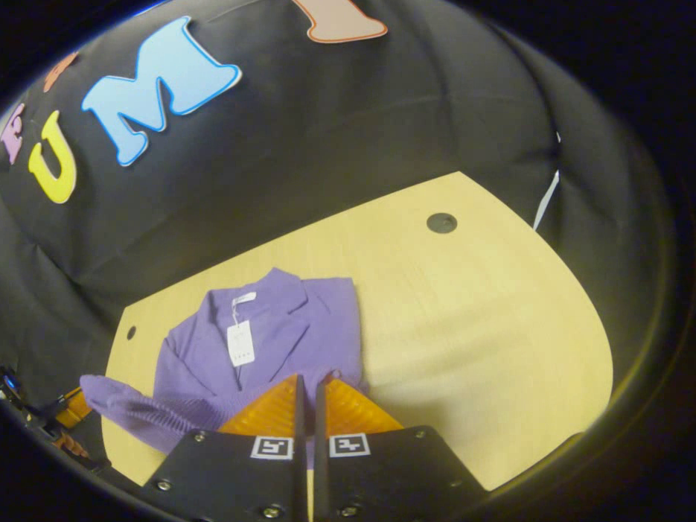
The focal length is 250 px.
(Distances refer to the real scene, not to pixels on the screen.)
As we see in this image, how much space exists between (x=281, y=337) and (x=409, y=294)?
19.7cm

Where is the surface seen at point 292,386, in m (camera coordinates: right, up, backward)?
(-0.029, -0.079, -0.118)

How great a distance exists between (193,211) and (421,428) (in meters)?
0.535

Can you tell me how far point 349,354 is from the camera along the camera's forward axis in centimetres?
28.0

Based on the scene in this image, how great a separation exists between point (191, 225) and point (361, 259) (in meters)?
0.369

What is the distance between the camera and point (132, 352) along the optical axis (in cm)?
40.9

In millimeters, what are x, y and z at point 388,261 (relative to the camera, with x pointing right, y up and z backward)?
(64, 1, -382)

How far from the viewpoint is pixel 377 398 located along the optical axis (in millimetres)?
236

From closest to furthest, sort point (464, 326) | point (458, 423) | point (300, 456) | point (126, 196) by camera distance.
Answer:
point (300, 456) < point (458, 423) < point (464, 326) < point (126, 196)

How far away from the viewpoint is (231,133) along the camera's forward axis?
33.7 cm

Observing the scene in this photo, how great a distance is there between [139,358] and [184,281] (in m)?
0.266

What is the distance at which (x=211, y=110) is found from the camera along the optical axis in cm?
29.3

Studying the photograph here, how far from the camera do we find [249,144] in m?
0.362

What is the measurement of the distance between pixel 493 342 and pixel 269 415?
25.8 cm

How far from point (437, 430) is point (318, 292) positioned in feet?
0.904

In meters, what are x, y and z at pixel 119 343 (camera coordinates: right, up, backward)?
(-0.690, -0.274, -0.460)

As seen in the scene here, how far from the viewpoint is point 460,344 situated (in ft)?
0.826

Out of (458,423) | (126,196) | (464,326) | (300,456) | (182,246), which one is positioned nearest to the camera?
(300,456)

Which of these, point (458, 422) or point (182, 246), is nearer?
point (458, 422)

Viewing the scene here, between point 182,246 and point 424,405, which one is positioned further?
point 182,246

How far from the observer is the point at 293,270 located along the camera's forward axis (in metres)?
0.435

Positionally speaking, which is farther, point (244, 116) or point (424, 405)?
point (244, 116)

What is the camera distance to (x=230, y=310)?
0.393 metres
